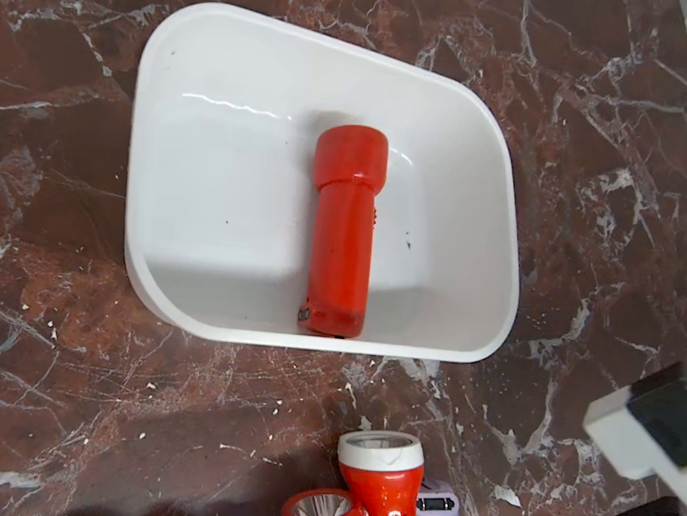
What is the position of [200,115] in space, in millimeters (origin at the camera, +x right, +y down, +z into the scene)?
(-92, -85, 302)

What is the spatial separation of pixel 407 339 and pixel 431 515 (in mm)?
102

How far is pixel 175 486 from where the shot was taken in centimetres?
25.4

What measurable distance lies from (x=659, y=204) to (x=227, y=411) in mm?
499

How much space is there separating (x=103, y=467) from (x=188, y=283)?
0.354 ft

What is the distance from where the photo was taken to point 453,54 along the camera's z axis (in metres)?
0.458

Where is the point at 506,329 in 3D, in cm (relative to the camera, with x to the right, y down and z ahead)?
(9.0, 4.0, 32.8)

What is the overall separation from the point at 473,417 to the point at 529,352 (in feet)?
0.259

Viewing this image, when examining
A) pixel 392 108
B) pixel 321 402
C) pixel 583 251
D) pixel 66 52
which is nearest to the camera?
pixel 66 52

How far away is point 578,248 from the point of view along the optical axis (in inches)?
19.91

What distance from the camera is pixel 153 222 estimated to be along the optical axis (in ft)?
0.891

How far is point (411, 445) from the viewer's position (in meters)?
0.301

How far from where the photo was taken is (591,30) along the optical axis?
1.912 ft

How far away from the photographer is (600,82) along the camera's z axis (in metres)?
0.575

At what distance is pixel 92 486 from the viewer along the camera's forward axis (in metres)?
0.227

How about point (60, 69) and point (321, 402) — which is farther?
point (321, 402)

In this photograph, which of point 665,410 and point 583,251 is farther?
point 583,251

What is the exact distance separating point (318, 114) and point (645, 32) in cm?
45.5

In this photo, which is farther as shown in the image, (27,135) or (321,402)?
(321,402)

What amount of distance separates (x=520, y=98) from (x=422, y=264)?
197mm

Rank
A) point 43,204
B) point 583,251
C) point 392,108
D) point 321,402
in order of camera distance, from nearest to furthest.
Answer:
point 43,204 < point 321,402 < point 392,108 < point 583,251

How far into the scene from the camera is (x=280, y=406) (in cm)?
30.3

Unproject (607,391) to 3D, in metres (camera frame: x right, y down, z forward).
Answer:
(0.211, 0.108, 0.492)
